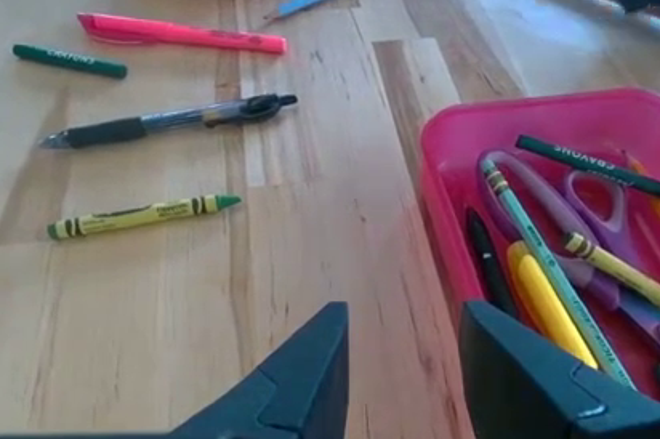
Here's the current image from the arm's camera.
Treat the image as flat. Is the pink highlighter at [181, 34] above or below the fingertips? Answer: Above
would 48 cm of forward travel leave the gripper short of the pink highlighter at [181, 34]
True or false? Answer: False
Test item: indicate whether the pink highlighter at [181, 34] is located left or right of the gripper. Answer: Left
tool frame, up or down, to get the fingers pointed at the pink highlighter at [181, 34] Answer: Up
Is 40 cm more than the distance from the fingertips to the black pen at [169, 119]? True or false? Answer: True
